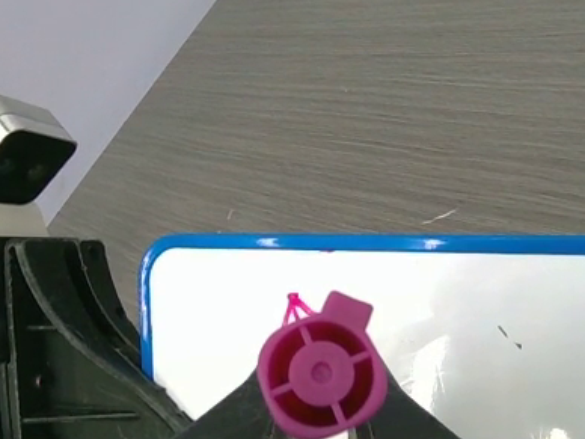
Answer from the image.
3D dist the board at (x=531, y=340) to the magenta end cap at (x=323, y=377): 120 millimetres
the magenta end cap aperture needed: 17 millimetres
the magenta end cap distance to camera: 83 millimetres
